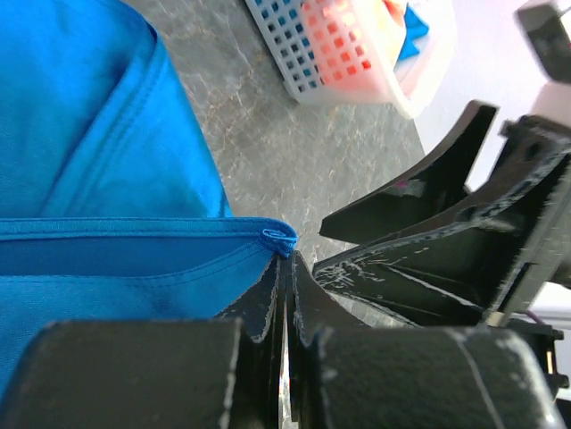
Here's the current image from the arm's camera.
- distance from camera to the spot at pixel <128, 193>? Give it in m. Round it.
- 0.19 metres
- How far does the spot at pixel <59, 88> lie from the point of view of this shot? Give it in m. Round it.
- 0.17 metres
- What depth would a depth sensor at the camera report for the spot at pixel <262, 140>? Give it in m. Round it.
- 0.28 metres
